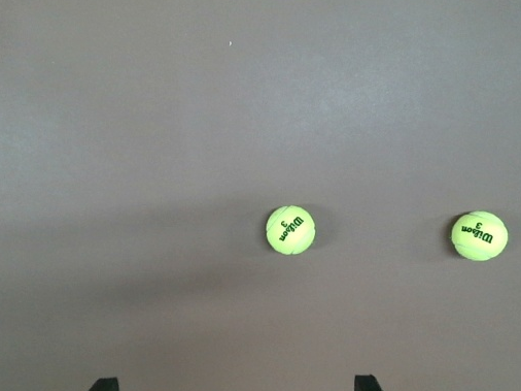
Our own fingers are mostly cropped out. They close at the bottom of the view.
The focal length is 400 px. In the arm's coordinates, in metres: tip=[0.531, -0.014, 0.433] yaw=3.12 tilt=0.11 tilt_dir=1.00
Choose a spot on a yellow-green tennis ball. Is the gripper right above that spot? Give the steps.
Yellow-green tennis ball: pixel (289, 225)
Spot straight below the gripper: (270, 220)
Offset right in the image ≈ 0.026 m
Offset up in the image ≈ -0.003 m
Image right, in the arm's axes = (cos(yaw), sin(yaw)) = (cos(3.12), sin(3.12)) = (-1.000, 0.022)
Image up, in the arm's axes = (-sin(yaw), cos(yaw)) = (-0.022, -1.000)
Move = offset right · image right + offset up · image up = 0.026 · (-1.000, 0.022) + (-0.003) · (-0.022, -1.000) = (-0.026, 0.004) m
Goal = tip + move = (0.531, -0.014) + (-0.026, 0.004) = (0.505, -0.010) m
Length of the move = √((-0.026)² + 0.004²) = 0.026 m
Lined up (within 0.02 m)? 0.026 ≥ 0.02, so no
